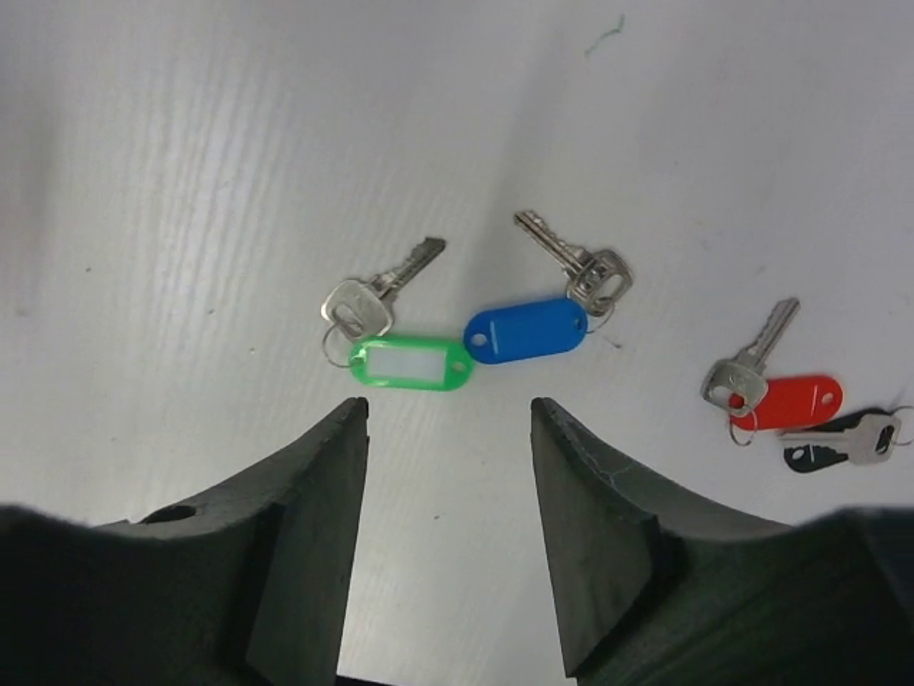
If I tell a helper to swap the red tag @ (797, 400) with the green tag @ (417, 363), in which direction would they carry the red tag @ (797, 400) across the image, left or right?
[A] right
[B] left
B
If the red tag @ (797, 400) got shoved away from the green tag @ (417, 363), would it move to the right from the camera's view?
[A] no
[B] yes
B
